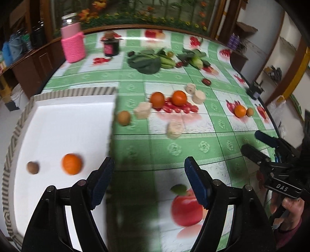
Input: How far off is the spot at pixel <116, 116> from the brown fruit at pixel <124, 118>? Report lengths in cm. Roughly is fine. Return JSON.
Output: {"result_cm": 3}
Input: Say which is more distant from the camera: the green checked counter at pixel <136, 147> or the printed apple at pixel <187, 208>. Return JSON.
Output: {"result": "green checked counter"}
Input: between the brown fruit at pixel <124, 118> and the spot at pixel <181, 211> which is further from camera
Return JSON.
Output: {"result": "brown fruit at pixel <124, 118>"}
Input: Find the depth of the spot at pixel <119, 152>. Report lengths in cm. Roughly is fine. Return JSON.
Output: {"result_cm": 17}
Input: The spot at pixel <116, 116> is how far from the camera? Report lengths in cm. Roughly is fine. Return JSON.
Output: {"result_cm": 21}
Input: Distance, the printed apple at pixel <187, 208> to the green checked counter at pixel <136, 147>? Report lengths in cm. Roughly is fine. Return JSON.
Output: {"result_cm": 12}
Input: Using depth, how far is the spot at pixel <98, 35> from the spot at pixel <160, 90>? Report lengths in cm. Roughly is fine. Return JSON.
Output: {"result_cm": 42}
